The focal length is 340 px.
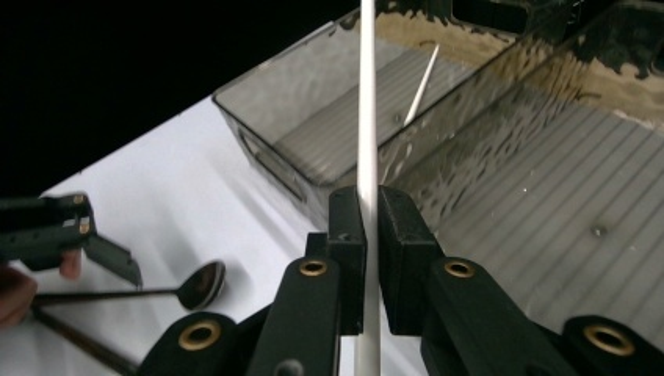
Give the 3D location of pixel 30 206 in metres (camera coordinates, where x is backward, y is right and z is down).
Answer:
(-0.207, -0.184, 0.011)

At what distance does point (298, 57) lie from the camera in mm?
308

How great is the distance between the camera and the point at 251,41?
630mm

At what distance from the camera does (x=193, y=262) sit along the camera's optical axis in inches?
10.60

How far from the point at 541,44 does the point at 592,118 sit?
7.5 centimetres

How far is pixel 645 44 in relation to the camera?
9.49 inches

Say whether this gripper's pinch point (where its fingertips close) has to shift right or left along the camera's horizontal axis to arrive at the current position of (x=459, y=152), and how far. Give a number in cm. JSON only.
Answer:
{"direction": "right", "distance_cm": 6.7}

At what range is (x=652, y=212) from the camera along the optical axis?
211 mm

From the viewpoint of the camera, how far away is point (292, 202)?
285mm

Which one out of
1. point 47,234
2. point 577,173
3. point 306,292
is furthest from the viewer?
point 577,173

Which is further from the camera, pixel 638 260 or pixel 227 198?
pixel 227 198

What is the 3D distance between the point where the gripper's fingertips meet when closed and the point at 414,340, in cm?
12.2

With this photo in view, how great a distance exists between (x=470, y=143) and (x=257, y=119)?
19.0 cm

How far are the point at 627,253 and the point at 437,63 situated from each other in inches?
9.68

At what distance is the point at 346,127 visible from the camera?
1.079 ft

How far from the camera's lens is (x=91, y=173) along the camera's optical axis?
380mm

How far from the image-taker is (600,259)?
0.658 feet

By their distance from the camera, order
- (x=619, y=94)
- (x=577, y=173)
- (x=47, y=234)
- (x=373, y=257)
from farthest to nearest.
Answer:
(x=619, y=94) > (x=577, y=173) > (x=47, y=234) > (x=373, y=257)

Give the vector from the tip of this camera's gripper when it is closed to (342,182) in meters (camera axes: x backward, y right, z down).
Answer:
(-0.074, -0.003, -0.010)

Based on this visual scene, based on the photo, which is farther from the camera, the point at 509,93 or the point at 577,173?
the point at 577,173

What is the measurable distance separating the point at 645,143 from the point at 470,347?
0.289 meters

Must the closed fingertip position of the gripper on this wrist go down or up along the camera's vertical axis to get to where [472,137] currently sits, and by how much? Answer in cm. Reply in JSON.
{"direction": "up", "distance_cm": 3.7}

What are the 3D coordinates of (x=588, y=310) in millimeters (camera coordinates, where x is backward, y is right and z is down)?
(-185, 140, 67)

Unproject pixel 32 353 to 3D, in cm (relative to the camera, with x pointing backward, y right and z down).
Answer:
(-25.0, -22.1, 12.2)

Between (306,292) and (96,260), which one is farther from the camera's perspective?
(96,260)

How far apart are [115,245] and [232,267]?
0.262 ft

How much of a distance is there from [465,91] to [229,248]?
0.208m
